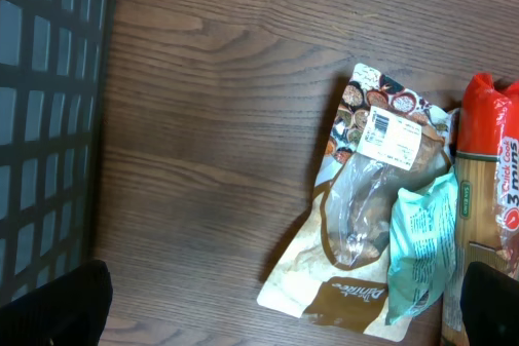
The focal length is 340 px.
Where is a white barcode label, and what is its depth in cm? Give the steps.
Location: (388, 145)
Opposite edges: (382, 161), (399, 117)
Size in pixels = sqrt((399 - 382)^2 + (161 - 117)^2) = 47 px
Actual size: about 3.9 cm
Distance from the camera = focal length * actual size / size in pixels = 340 * 3.9 / 47 = 28.2 cm
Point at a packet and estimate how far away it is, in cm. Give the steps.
Location: (325, 285)
Opposite edges: (327, 325), (422, 98)
Size in pixels = sqrt((422 - 327)^2 + (325 - 98)^2) = 246 px
Actual size: about 21.9 cm
Distance from the camera = focal length * actual size / size in pixels = 340 * 21.9 / 246 = 30.3 cm
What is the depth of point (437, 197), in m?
0.281
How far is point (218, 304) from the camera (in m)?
0.319
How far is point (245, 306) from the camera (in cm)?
32.0
